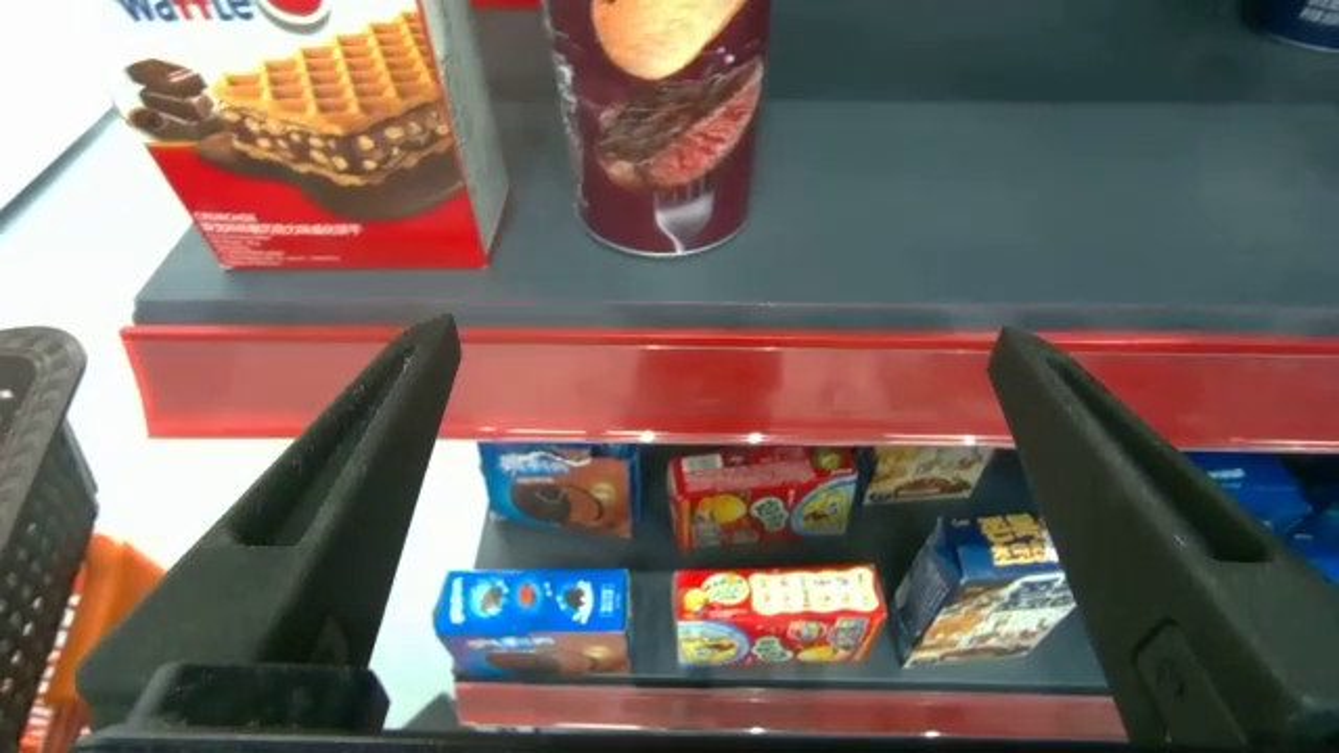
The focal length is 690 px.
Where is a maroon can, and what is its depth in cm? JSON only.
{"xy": [657, 59], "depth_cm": 18.3}
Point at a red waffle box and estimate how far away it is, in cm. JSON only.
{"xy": [331, 168], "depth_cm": 20.2}
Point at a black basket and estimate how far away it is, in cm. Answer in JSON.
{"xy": [49, 509], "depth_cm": 26.2}
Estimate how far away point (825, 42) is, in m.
0.334
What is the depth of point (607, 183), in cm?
21.8
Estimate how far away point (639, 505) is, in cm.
59.0
